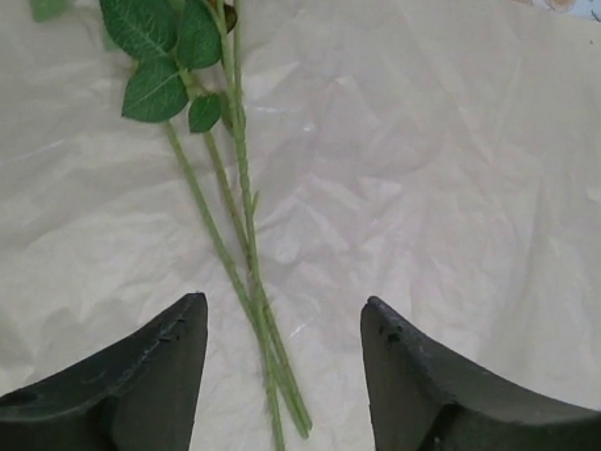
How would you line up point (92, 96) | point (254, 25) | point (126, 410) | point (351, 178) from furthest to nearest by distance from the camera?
1. point (351, 178)
2. point (254, 25)
3. point (92, 96)
4. point (126, 410)

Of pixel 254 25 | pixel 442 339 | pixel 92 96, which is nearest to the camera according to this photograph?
pixel 92 96

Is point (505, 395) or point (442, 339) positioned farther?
point (442, 339)

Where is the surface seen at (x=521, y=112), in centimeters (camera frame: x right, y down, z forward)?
(15.6, -8.0, 36.7)

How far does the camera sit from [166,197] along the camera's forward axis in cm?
29.9

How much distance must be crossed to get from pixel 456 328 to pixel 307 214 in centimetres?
13.8

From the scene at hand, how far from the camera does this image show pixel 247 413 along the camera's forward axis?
12.80 inches

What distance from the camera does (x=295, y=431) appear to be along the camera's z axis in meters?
0.337

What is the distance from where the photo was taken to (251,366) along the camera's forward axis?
0.323 meters

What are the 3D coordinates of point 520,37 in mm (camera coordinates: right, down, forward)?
(153, -131, 364)

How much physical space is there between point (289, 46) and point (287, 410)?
23.2 centimetres

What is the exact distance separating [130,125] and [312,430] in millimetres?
226

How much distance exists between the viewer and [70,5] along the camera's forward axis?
0.279 m

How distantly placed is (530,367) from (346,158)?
8.44 inches

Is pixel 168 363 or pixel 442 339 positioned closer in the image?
pixel 168 363

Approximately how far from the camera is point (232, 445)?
0.324m

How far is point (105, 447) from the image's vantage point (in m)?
0.066

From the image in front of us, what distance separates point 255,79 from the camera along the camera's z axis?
31.1cm

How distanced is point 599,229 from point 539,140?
0.088 m

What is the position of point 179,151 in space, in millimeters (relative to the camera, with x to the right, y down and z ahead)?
(-69, -42, 291)

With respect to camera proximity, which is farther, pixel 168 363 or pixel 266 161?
pixel 266 161

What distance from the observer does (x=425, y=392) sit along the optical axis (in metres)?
0.080

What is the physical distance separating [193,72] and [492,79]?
0.204m
